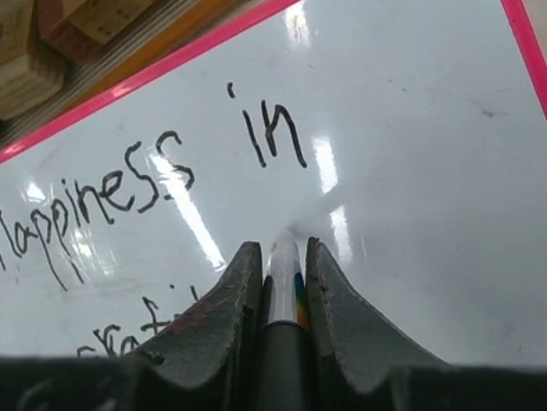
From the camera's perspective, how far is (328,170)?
0.698ft

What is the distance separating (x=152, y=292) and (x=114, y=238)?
3.2cm

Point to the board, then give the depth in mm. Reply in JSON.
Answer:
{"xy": [457, 147], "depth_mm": 190}

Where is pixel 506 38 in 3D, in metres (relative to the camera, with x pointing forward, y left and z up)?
(0.173, -0.077, 0.055)

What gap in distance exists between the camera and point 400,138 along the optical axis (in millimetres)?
197

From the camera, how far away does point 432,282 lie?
0.207 m

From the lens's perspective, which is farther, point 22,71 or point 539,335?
point 22,71

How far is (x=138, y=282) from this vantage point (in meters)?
0.269

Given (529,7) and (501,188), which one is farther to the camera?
(529,7)

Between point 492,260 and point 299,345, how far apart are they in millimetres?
125

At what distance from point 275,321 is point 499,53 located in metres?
0.126

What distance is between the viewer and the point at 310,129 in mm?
211

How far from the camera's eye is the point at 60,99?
0.616 meters

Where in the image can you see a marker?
(283, 283)

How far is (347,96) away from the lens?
0.201 metres

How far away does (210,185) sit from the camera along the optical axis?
237mm

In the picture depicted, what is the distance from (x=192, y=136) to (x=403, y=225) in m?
0.096

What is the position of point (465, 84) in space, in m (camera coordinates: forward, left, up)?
(0.183, -0.067, 0.042)

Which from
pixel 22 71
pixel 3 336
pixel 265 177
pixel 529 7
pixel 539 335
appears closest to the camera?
pixel 539 335
